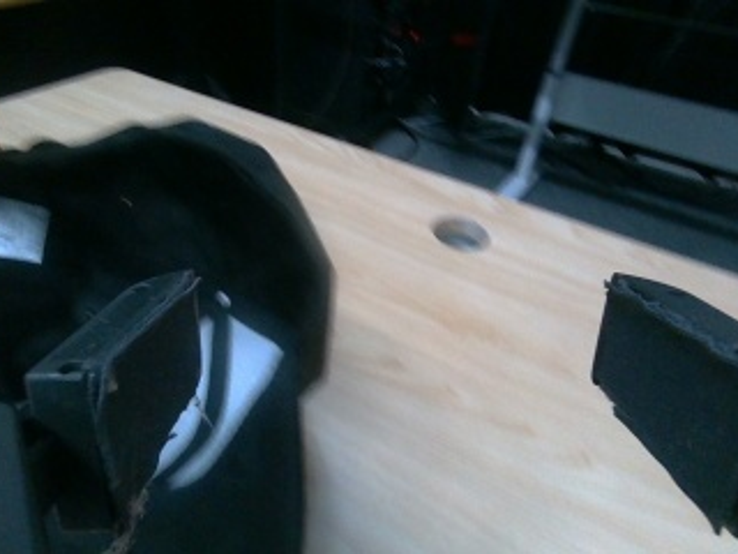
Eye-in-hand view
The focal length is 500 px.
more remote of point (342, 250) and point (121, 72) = point (121, 72)
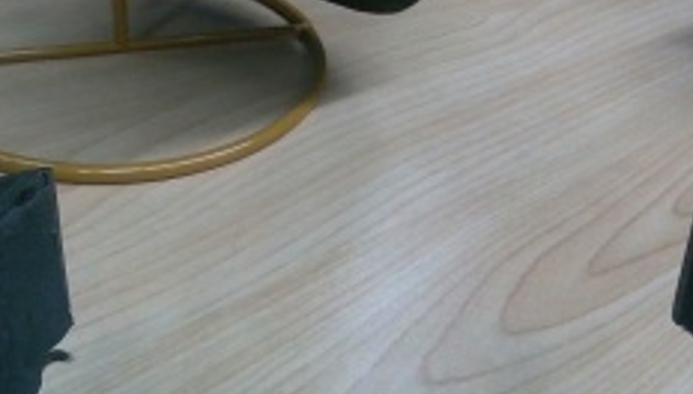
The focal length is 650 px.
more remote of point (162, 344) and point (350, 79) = point (350, 79)
